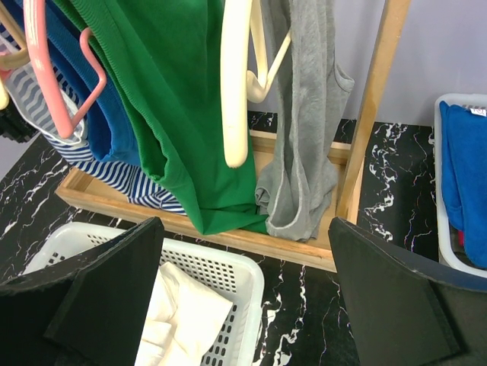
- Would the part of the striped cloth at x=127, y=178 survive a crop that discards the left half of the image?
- No.
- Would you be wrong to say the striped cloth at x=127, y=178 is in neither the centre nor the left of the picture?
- Yes.
